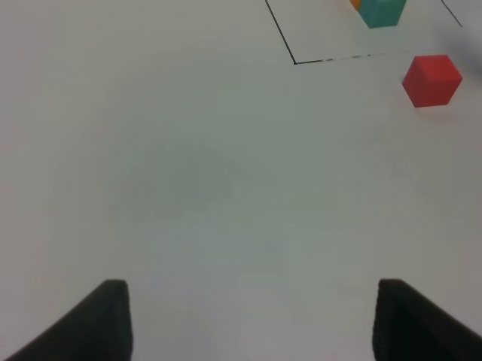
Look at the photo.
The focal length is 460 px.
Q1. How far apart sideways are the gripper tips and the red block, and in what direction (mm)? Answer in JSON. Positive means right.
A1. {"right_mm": 189}

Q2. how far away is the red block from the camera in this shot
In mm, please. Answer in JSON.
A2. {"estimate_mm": 469}

